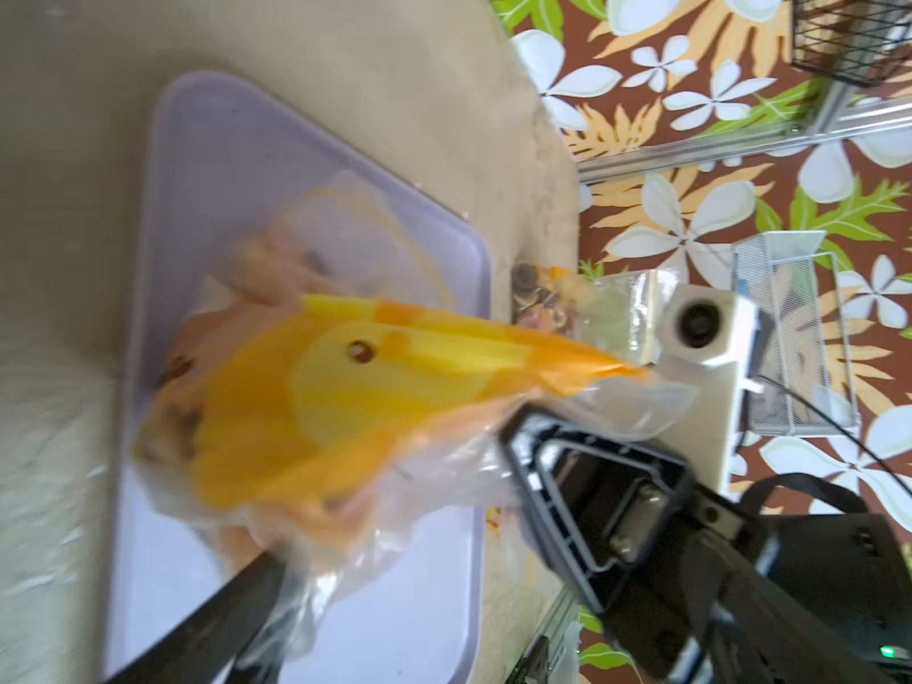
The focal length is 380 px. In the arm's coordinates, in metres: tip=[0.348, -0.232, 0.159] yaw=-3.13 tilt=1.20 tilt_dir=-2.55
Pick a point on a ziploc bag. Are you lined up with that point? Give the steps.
Ziploc bag: pixel (322, 402)
Where the gripper would land if it went straight down: (180, 481)
Gap right in the picture ≈ -0.013 m, ignoring height (the point only appears right of the landing spot because of the viewpoint)
Gap up in the picture ≈ 0.034 m
Picture right, in the arm's axes = (cos(yaw), sin(yaw)) = (cos(-3.13), sin(-3.13)) = (-1.000, -0.012)
Picture up, in the arm's axes = (-sin(yaw), cos(yaw)) = (0.012, -1.000)
Move = gap right × picture right + gap up × picture up = -0.013 × (-1.000, -0.012) + 0.034 × (0.012, -1.000) = (0.013, -0.034) m
New position = tip + move = (0.348, -0.232) + (0.013, -0.034) = (0.361, -0.266) m
Length of the move = √(0.013² + (-0.034)²) = 0.036 m
Lined up (within 0.02 m)? 0.036 ≥ 0.02, so no
